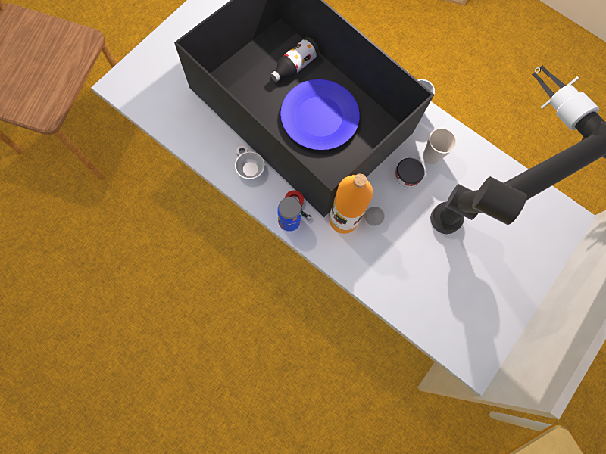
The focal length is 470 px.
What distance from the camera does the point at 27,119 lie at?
1.59m

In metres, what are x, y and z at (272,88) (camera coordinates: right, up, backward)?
(-0.098, 0.441, -1.487)

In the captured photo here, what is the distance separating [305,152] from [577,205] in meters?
0.84

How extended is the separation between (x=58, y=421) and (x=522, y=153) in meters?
2.24

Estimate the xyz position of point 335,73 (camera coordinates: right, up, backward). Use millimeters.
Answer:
(105, 498, -1512)

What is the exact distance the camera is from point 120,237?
1954 mm

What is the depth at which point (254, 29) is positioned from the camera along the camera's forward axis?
1.50 meters

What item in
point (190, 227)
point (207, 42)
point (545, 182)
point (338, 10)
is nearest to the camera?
point (545, 182)

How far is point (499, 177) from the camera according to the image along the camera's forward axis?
1.44m

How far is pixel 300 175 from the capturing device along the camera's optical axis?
1261 mm

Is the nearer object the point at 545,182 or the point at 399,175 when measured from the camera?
the point at 545,182

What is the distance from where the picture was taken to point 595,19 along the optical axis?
7.470 ft

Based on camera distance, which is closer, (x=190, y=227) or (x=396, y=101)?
(x=396, y=101)

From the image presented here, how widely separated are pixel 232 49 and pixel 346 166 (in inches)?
20.79

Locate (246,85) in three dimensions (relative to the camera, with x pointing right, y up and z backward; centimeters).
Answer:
(-18.0, 45.4, -148.7)

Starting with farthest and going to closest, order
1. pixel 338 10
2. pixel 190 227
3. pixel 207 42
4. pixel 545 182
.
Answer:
pixel 338 10 → pixel 190 227 → pixel 207 42 → pixel 545 182

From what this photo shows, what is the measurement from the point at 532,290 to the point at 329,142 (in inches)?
28.85

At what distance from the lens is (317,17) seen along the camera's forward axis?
1.40 metres

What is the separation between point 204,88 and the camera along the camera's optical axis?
1360 mm

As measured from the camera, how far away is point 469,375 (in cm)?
126.6

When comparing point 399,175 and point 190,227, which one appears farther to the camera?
point 190,227

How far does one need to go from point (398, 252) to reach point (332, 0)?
1567 millimetres

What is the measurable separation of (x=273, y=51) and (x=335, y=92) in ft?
0.84
